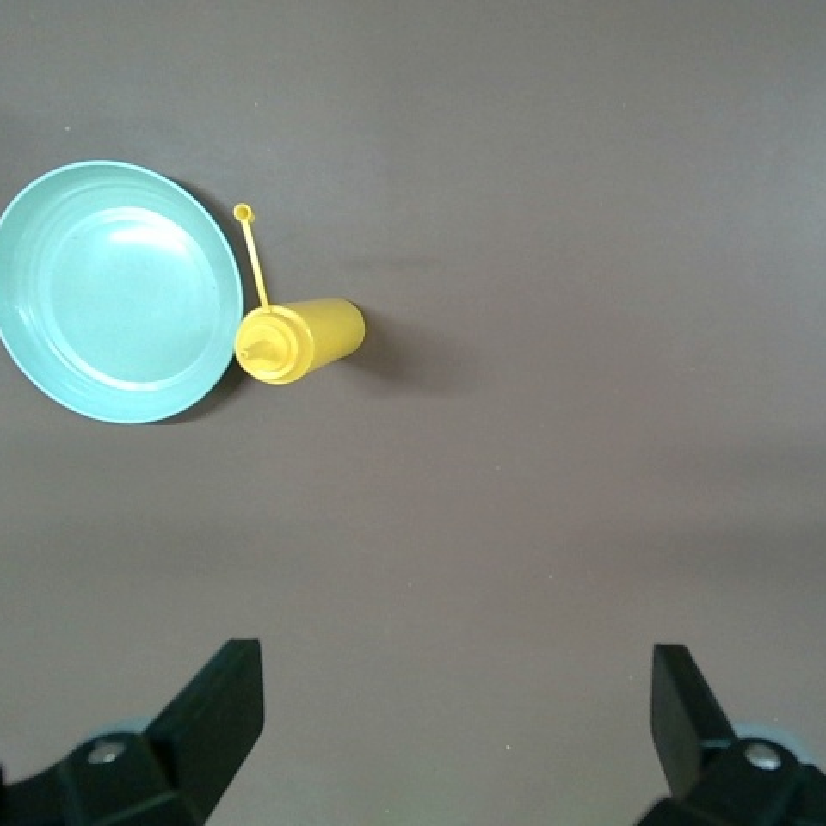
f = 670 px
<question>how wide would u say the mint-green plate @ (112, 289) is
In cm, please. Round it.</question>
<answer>about 20 centimeters</answer>
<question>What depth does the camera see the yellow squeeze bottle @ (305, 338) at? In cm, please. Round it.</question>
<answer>about 39 centimeters</answer>
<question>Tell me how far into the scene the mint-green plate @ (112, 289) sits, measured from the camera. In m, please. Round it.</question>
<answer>about 0.53 meters</answer>
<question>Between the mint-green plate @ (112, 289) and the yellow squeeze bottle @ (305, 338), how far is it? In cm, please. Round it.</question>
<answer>about 24 centimeters</answer>
